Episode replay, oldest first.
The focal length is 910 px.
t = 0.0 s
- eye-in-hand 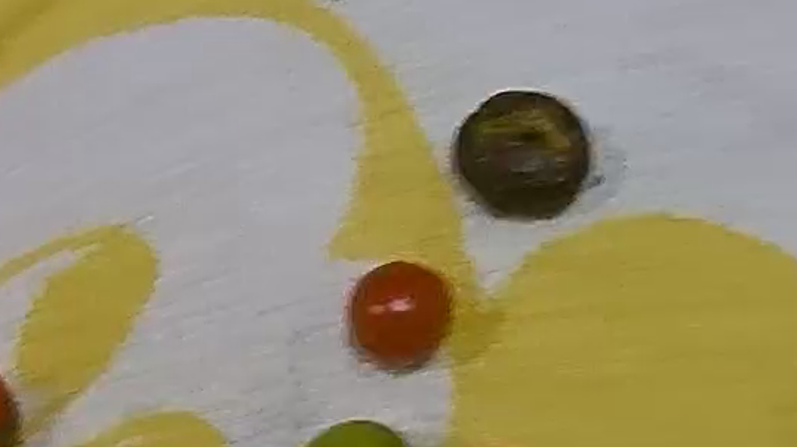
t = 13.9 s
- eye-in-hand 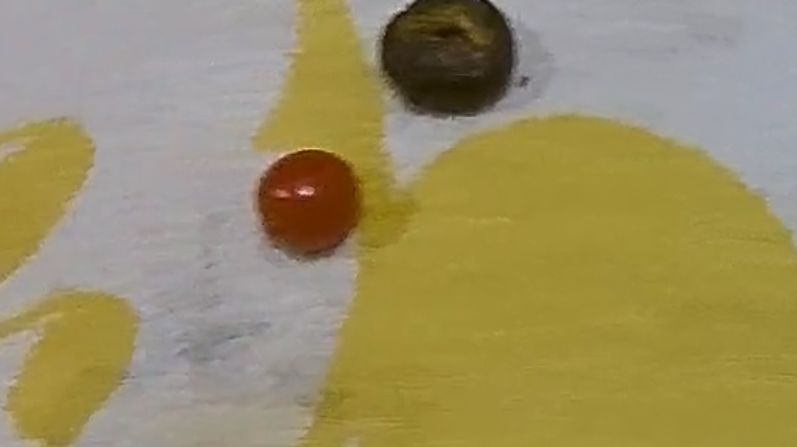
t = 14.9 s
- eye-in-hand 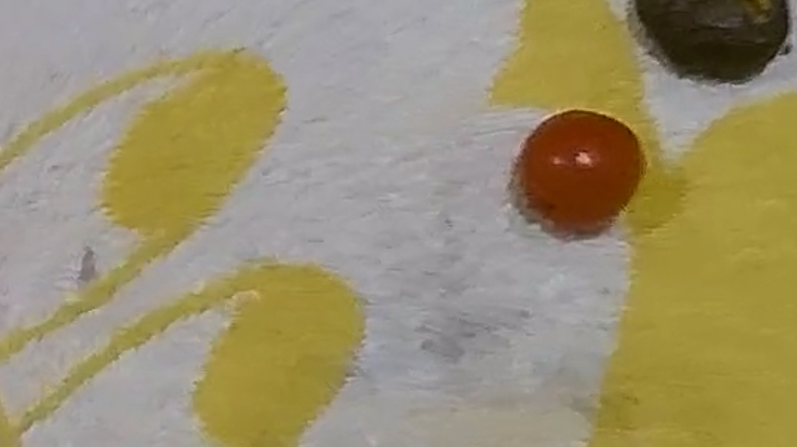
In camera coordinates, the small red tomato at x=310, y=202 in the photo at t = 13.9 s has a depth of 232 mm.
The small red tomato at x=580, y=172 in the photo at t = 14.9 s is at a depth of 197 mm.
